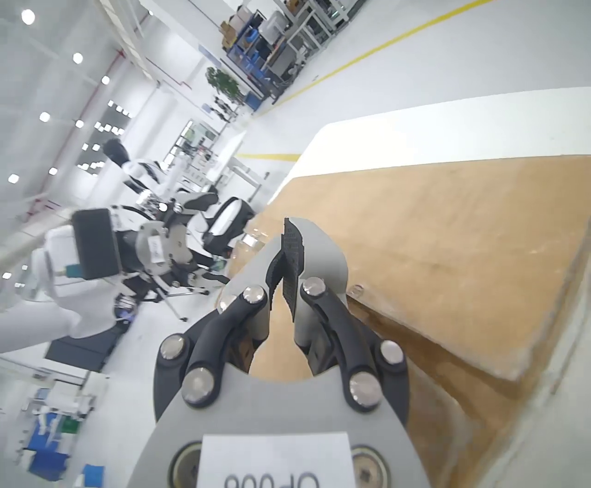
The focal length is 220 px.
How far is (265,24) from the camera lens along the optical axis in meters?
4.27

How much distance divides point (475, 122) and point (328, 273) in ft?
1.32

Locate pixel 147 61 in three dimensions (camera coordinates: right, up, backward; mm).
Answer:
(-3647, 4698, -5594)

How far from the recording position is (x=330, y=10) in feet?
11.88

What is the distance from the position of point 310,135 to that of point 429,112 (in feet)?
7.16

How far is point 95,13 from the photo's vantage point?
4.28 m

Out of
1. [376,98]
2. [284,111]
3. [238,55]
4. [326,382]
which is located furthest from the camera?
[238,55]

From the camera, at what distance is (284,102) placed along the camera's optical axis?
4089mm

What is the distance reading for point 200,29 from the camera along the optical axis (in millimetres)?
4652

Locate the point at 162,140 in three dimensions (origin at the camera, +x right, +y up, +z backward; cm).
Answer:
(-349.4, 278.3, -623.8)

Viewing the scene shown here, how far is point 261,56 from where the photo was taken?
15.692ft

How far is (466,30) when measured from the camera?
127.7cm

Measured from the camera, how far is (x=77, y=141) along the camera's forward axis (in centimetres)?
564.2

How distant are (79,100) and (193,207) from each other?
8327mm

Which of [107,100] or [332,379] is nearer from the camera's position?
[332,379]

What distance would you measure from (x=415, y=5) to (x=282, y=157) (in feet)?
6.75

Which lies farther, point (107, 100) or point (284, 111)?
point (107, 100)

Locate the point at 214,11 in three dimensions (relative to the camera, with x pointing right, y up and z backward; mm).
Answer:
(-1543, 5044, -4593)

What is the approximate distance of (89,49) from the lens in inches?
189.07

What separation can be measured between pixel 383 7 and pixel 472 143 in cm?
377.4

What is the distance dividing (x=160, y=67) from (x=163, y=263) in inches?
311.59

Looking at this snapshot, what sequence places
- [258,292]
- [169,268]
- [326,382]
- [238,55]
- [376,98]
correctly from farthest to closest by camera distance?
[238,55] → [376,98] → [169,268] → [258,292] → [326,382]

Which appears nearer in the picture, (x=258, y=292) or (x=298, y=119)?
(x=258, y=292)
